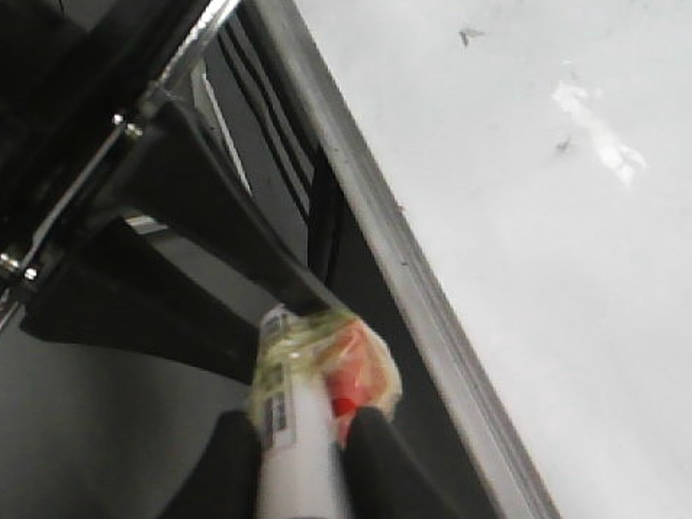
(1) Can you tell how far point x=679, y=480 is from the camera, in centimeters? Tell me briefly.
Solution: About 21.7 cm from the camera.
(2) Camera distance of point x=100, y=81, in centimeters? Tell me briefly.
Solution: 14.3 cm.
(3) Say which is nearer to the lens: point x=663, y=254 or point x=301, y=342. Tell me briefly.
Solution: That would be point x=301, y=342.
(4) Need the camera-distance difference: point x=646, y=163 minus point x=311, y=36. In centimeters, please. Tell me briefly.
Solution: Approximately -12.0 cm.
